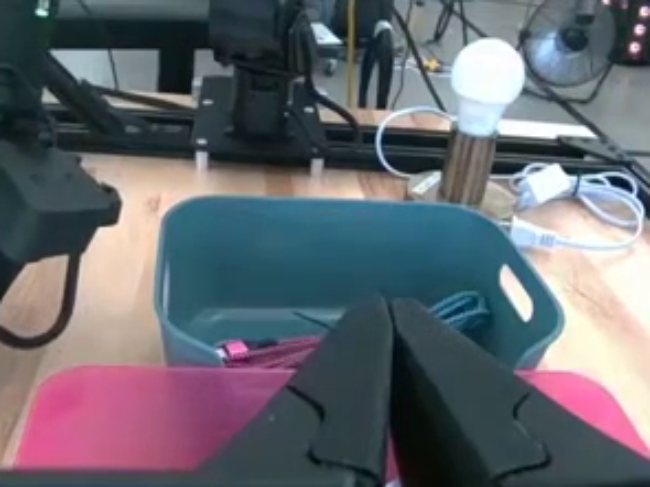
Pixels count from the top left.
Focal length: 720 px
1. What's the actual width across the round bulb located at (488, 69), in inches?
Approximately 2.1in
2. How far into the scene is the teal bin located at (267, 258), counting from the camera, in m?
Approximately 0.427m
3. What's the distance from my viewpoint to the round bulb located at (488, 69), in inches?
Approximately 21.7in
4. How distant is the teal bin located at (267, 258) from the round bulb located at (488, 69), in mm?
Approximately 244mm
